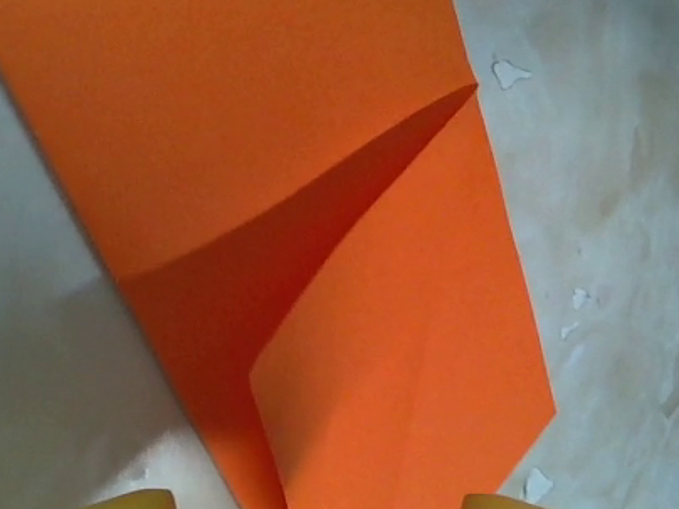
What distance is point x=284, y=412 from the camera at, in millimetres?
About 122 millimetres.
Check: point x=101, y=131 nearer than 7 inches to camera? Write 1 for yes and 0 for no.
1
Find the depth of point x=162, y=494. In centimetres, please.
About 8.7 centimetres.
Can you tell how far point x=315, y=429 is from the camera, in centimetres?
About 12.8 centimetres.
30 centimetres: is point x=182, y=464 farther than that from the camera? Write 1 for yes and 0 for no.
0
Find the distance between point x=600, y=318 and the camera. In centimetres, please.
About 21.0 centimetres.
